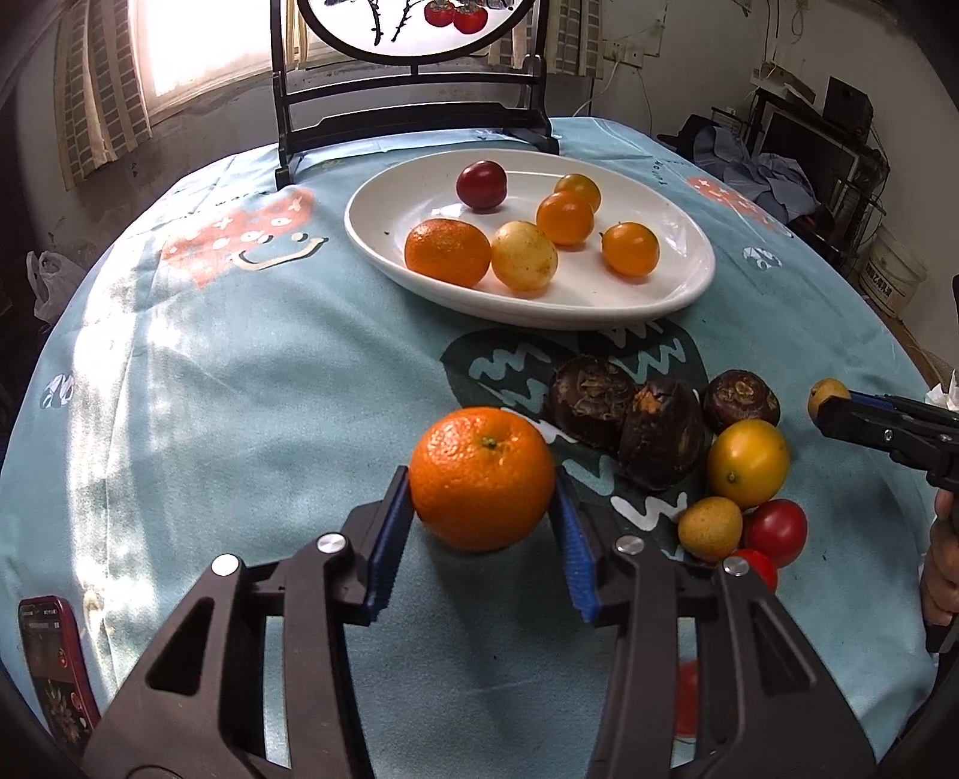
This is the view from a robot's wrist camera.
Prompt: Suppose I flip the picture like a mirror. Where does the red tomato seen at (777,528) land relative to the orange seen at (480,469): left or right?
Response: left

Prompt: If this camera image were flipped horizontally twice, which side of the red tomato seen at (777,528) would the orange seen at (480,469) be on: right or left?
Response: left

